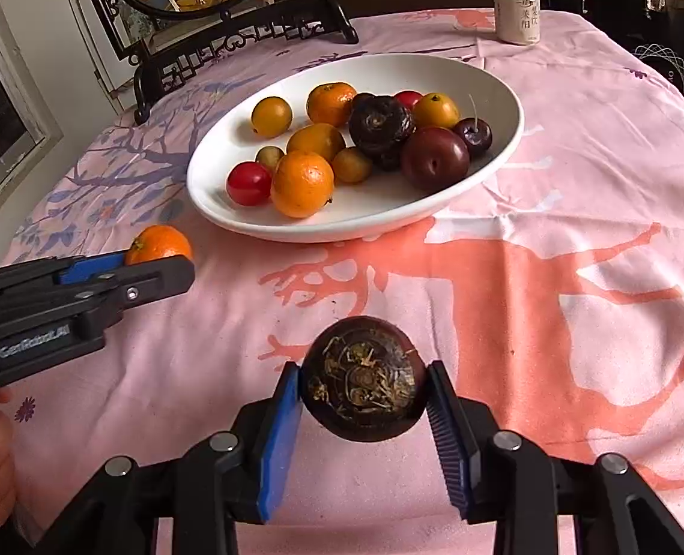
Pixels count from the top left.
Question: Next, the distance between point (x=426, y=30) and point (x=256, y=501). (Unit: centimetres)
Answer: 60.9

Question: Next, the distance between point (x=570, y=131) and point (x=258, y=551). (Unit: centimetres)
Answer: 33.6

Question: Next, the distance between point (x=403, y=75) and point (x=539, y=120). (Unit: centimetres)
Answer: 13.7

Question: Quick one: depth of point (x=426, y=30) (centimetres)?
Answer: 47.1

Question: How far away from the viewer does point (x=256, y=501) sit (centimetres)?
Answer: 6.5

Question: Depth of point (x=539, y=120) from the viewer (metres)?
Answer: 0.253

